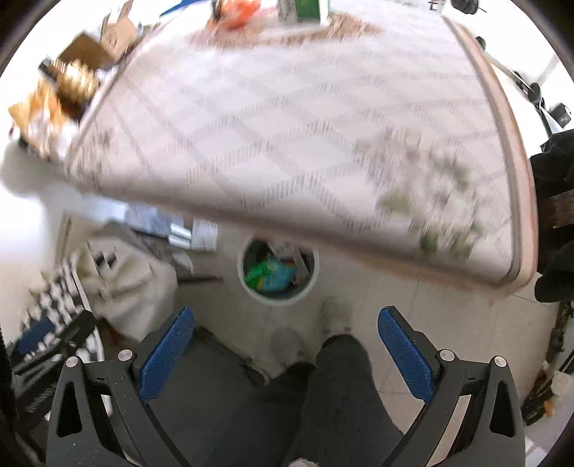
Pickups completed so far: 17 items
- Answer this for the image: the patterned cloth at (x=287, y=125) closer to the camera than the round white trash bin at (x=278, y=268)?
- yes
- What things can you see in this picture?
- I can see a table with a patterned cover, a round bin with items inside, a person's dark-clad legs and feet, some fabric on the left, and two gripper fingers with blue pads.
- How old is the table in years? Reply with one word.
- Unknown
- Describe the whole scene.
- The view looks down on a table with a pale, patterned cover, with a few items near its far edge. Below it, a round bin holding some items sits on a tiled floor, near the feet of someone in dark legwear. Fabric and other belongings are piled on the left, and black gripper fingers with blue pads reach in from the bottom.
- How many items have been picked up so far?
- So far, 17 items have been picked up.
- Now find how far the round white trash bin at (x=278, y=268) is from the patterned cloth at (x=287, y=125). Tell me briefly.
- About 22.9 inches apart.
